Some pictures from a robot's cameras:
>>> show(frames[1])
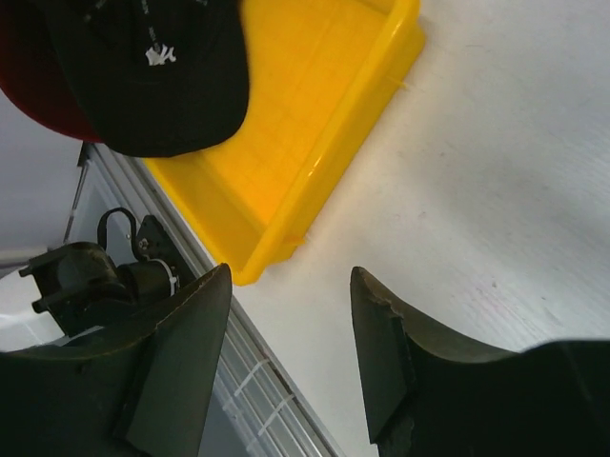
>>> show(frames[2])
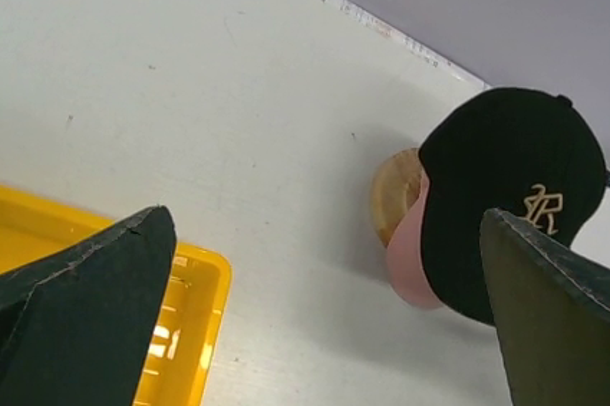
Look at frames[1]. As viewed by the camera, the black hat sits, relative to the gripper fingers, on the left.
